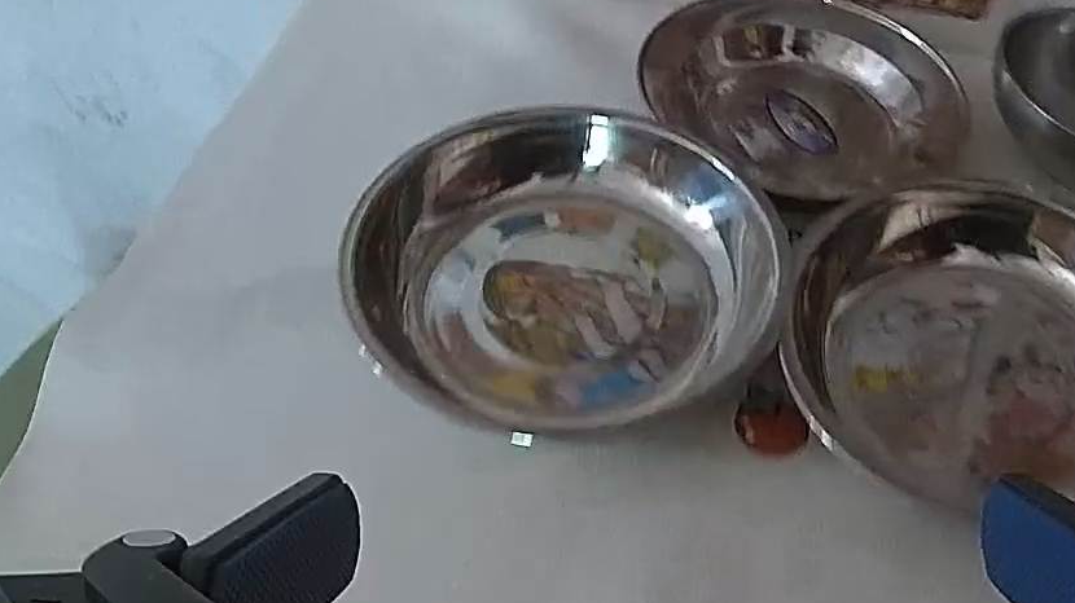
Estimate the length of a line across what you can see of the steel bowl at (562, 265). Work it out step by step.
Actual span ≈ 16.5 cm
Opposite edges: (339, 270), (784, 270)
Span in the image = 784 − 339 = 445 px
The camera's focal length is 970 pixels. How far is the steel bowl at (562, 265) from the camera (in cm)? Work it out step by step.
Distance = focal length × actual span / span in the image = 970 × 16.5 / 445 = 36.0 cm
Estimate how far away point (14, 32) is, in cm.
59.7
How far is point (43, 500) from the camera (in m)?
0.287
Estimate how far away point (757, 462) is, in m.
0.334
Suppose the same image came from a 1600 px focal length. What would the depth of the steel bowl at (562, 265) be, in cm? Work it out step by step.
Distance = focal length × actual span / span in the image = 1600 × 16.5 / 445 = 59.3 cm
